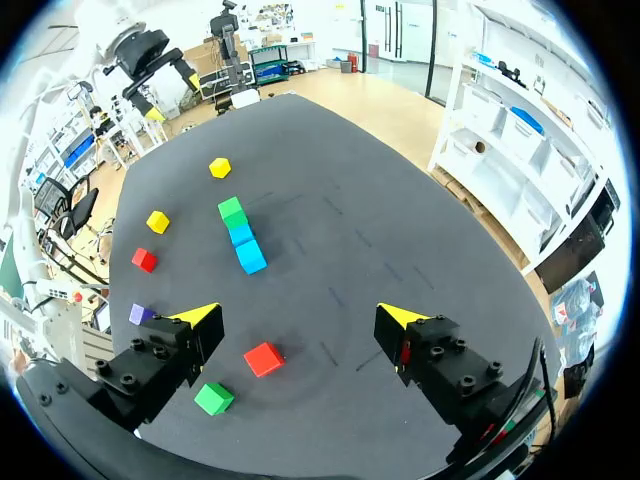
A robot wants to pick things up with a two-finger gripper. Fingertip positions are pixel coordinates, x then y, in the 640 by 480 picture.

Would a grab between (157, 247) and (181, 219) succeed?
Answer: No

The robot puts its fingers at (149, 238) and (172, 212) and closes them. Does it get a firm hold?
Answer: Yes

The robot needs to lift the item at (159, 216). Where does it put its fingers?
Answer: [[150, 239], [171, 211]]

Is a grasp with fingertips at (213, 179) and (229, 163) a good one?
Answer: Yes

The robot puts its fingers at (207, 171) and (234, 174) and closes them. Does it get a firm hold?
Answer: Yes

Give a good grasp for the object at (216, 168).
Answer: [[212, 179], [231, 163]]

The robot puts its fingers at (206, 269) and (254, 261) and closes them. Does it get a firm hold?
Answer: No

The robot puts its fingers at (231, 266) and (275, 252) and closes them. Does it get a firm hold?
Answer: Yes

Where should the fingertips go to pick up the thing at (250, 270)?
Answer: [[237, 269], [269, 252]]

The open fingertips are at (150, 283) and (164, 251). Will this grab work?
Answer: No

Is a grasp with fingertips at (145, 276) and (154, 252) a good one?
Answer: Yes

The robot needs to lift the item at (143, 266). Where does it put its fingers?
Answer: [[140, 278], [154, 248]]

